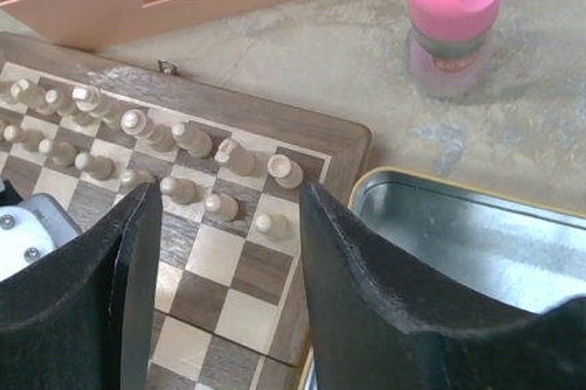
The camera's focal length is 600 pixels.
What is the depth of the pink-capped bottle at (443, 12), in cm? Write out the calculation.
Real size ~ 3.8 cm
Edge pixels: (410, 12), (498, 14)
Size in the image = sqrt((498 - 410)**2 + (14 - 12)**2) = 88 px
Depth = focal length * real size / size in the image = 600 * 3.8 / 88 = 25.9 cm
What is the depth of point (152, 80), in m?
0.400
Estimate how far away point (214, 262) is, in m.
0.357
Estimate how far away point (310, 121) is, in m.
0.362
